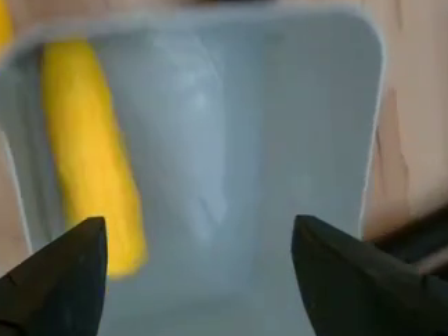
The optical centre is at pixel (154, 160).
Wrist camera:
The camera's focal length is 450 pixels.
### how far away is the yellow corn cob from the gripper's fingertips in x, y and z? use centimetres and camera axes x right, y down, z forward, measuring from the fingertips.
(-3.6, -0.5, 9.2)

